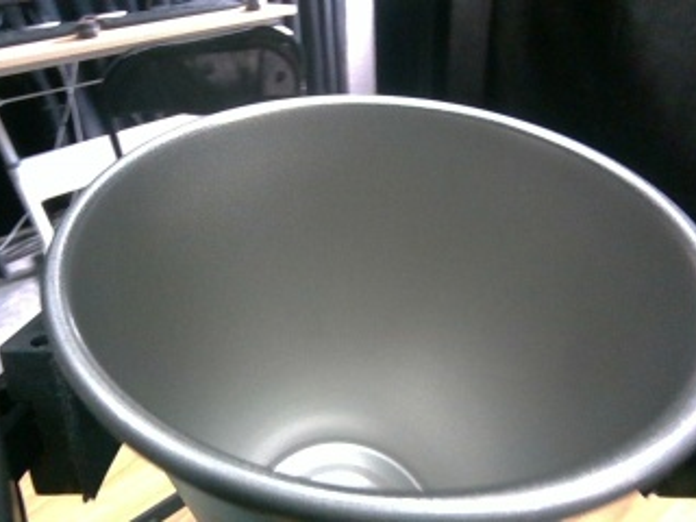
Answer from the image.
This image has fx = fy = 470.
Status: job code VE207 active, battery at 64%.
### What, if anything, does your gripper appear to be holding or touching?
Unclear; possibly the big grey metal container.

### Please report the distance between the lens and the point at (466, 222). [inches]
Roughly 4.5 inches.

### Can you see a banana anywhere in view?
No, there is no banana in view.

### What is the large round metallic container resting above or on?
A light wooden surface.

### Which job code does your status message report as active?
The active job code is VE207.

